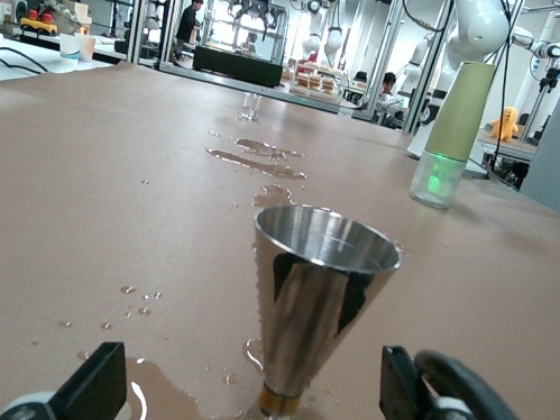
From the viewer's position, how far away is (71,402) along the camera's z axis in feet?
0.382

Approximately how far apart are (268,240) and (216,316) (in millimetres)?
177

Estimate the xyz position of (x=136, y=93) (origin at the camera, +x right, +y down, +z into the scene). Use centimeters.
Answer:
(-35.4, -28.7, 106.6)

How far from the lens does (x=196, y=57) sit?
2.246 metres

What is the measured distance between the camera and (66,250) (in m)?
0.314

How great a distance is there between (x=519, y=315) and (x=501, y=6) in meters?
0.900

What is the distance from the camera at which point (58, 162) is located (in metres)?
0.480

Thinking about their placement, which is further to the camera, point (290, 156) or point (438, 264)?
point (290, 156)

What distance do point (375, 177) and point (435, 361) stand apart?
0.720m

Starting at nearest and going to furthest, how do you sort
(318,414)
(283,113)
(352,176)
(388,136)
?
(318,414), (352,176), (283,113), (388,136)

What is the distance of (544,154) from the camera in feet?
6.152

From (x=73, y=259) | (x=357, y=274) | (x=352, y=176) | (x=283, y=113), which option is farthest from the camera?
(x=283, y=113)

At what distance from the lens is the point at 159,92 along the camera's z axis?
1185 millimetres

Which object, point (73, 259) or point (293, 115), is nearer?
point (73, 259)

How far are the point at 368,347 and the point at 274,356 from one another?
17.0cm

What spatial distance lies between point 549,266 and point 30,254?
587 millimetres

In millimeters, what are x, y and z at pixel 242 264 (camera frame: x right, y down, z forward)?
(-31, 45, 364)

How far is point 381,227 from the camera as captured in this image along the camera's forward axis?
21.47 inches

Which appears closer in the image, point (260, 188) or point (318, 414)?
point (318, 414)

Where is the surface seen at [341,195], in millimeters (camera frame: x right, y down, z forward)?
(91, -21, 639)

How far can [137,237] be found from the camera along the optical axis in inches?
14.27

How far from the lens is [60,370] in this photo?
0.212 m

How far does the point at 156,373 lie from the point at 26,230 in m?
0.177
